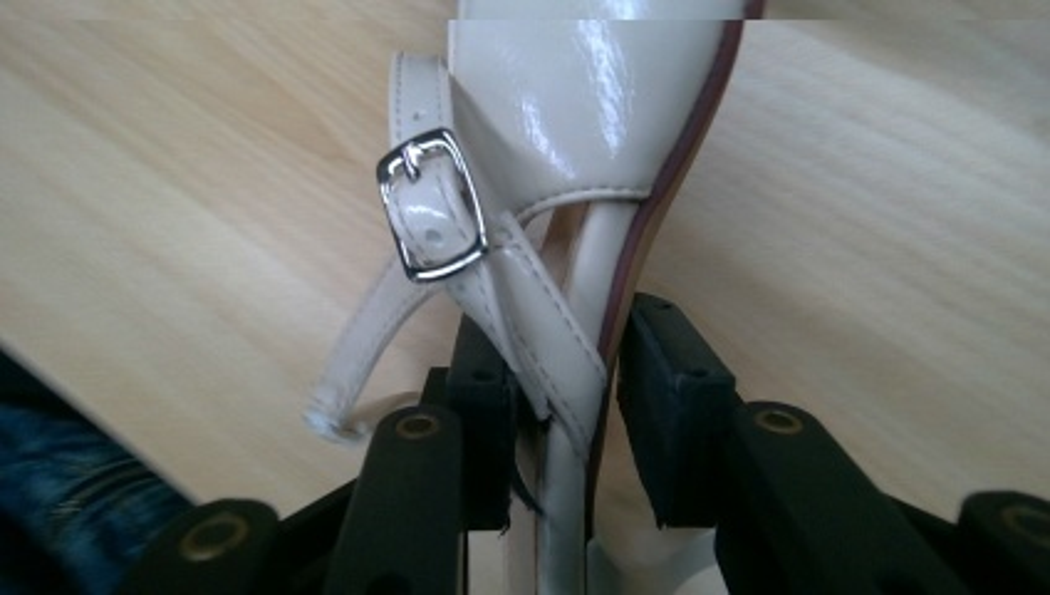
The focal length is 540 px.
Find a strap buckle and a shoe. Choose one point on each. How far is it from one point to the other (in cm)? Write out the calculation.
Strap buckle: at (434, 142), depth ≈ 6.7 cm
Shoe: at (508, 145), depth ≈ 7.2 cm
Offset across the image ≈ 0.9 cm
Depth offset = 7.2 - 6.7 = 0.5 cm
Straight-line distance = sqrt(offset across the image^2 + depth offset^2) = sqrt(0.9^2 + 0.5^2) = 1.0 cm
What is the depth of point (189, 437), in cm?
17.5
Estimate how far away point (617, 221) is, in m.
0.07
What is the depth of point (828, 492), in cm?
5.7
